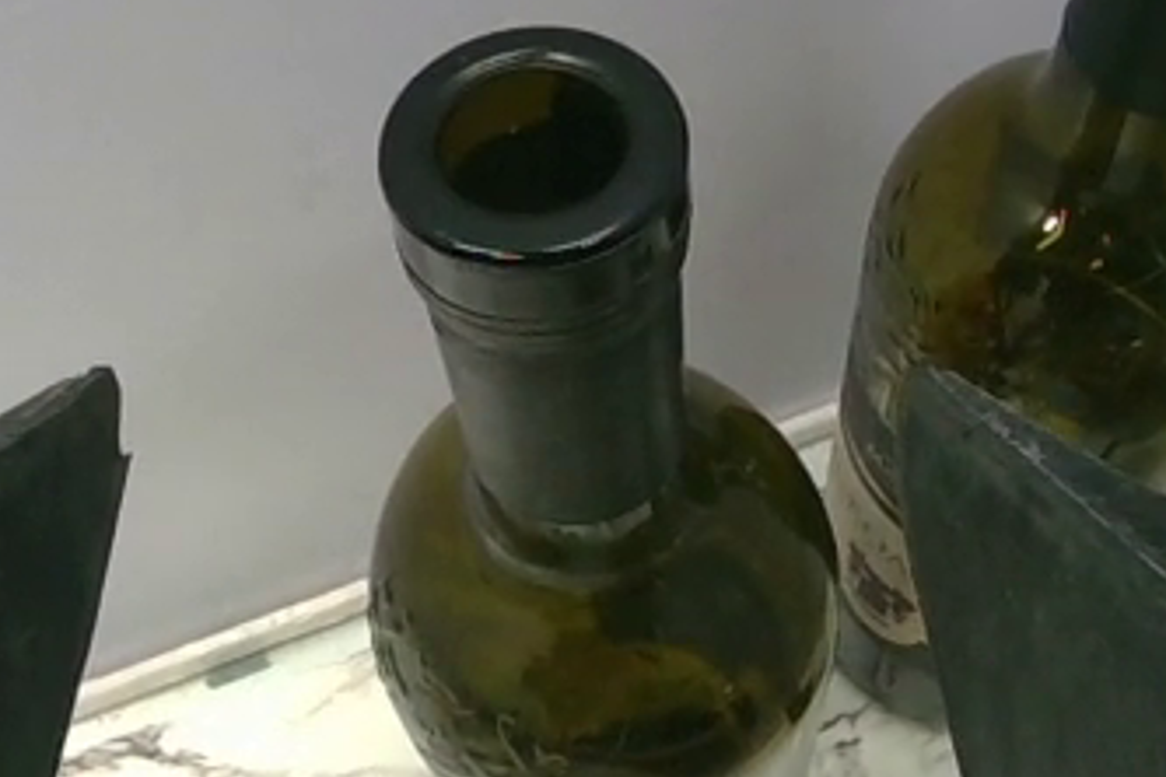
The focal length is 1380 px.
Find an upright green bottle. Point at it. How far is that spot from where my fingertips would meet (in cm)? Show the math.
Where the fingertips would meet: at (503, 407), depth ~ 14.9 cm
Upright green bottle: at (600, 673), depth ~ 18.9 cm
Forward = object depth - fingertip depth = 18.9 - 14.9 = 4.0 cm
Right of the fingertips ~ 1.2 cm
Down from the fingertips ~ 4.2 cm
Total distance = sqrt(forward**2 + right**2 + down**2) = sqrt(4.0**2 + 1.2**2 + 4.2**2) = 5.9 cm
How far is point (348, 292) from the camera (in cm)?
31.6
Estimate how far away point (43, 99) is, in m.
0.243
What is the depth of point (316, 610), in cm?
40.8
